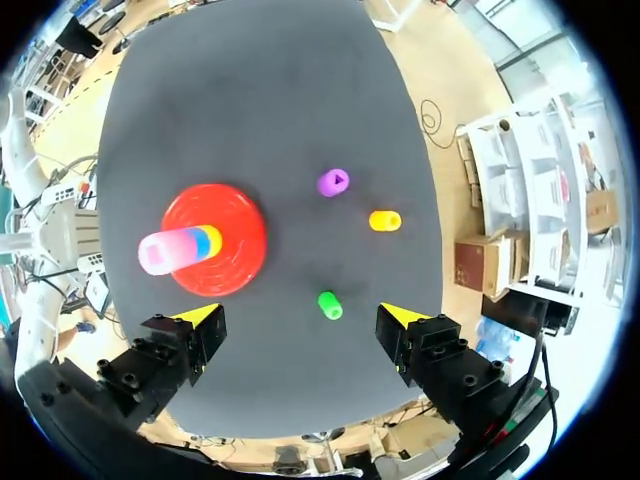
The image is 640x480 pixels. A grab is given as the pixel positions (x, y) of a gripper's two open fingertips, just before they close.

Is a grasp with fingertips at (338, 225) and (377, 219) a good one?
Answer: No

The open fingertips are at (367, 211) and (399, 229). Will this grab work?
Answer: Yes

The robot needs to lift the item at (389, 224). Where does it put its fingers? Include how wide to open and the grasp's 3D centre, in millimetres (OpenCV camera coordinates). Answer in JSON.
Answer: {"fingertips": [[382, 204], [383, 236]], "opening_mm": 49, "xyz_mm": [117, -20, 318]}

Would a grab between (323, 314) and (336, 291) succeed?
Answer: Yes

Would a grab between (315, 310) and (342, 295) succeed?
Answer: Yes

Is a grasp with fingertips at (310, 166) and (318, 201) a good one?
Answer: No

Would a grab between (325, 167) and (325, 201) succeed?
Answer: Yes

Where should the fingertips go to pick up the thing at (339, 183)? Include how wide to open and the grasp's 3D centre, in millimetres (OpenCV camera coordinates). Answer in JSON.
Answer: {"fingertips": [[320, 170], [342, 198]], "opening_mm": 54, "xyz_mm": [35, -73, 308]}

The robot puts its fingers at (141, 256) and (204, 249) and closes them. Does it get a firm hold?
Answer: Yes

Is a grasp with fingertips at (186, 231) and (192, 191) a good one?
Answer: No

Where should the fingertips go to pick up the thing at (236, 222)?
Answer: [[161, 221], [172, 280]]

